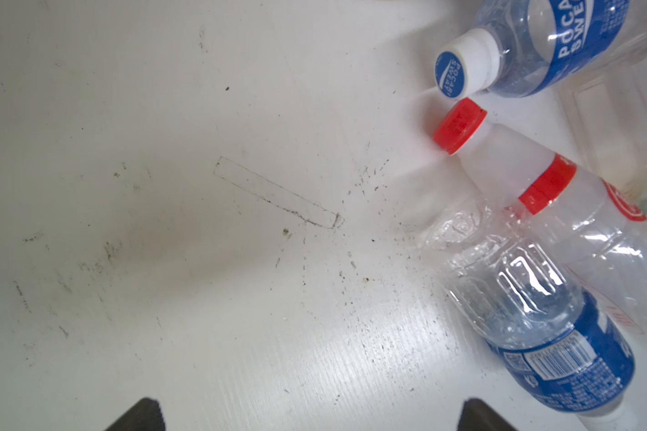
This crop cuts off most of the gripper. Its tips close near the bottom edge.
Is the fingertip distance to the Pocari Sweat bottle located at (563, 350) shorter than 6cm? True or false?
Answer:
false
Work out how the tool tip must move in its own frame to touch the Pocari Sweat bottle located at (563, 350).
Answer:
right by 13.3cm, then down by 3.3cm, then forward by 5.7cm
